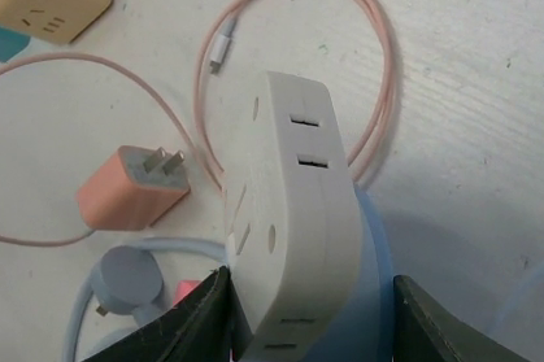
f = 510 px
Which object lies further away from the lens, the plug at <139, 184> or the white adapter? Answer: plug
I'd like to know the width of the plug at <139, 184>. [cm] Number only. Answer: 5.6
